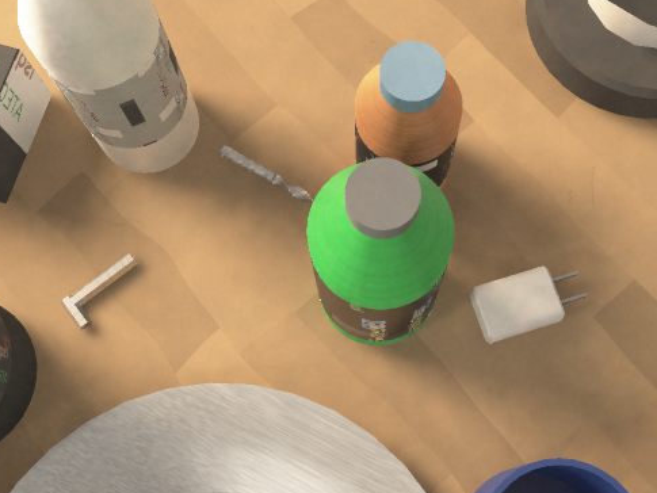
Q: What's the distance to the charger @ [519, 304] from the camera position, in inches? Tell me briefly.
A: Along the camera's viewing axis, the charger @ [519, 304] is 20 inches out.
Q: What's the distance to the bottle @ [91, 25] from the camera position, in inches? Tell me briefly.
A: Along the camera's viewing axis, the bottle @ [91, 25] is 16 inches out.
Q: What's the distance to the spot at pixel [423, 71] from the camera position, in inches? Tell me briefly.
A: Along the camera's viewing axis, the spot at pixel [423, 71] is 17 inches out.
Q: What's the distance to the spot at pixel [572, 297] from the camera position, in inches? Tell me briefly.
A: Along the camera's viewing axis, the spot at pixel [572, 297] is 20 inches out.
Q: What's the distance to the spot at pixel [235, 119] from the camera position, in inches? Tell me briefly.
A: Along the camera's viewing axis, the spot at pixel [235, 119] is 22 inches out.
